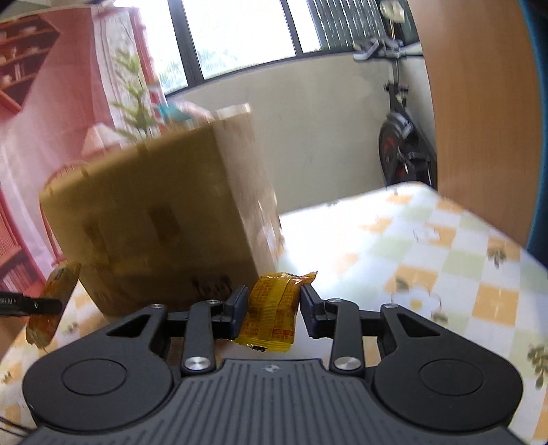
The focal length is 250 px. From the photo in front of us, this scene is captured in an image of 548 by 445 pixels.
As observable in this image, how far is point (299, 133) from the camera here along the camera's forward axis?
1.536 meters

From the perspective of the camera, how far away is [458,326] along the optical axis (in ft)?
0.611

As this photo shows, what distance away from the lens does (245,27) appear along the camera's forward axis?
134.8cm

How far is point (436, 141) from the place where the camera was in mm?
441

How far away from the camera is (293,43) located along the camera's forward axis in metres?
1.381

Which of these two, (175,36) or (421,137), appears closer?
(421,137)

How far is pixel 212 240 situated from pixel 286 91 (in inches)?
57.80

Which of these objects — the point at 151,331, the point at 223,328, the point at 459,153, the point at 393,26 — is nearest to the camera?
the point at 151,331

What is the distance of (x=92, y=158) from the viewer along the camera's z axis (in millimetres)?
938

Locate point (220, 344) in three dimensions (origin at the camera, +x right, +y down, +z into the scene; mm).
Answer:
(-51, 116, 232)

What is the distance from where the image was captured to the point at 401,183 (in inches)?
50.37

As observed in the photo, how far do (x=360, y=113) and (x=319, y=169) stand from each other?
464 millimetres

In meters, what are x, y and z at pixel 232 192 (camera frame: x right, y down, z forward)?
(-0.033, -0.030, 0.214)

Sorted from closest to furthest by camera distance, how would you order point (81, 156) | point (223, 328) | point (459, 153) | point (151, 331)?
point (151, 331) → point (223, 328) → point (459, 153) → point (81, 156)

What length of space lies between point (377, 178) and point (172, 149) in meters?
1.675

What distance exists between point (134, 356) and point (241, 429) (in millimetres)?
35

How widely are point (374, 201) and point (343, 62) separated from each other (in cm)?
131.1

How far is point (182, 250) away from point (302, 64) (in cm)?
153.1

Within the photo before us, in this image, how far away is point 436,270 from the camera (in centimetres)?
26.2

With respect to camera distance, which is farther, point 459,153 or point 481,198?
point 459,153

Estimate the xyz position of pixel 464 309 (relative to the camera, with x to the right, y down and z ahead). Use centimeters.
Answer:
(20.0, 8.4, 19.8)

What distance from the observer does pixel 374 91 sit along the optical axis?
4.489 feet
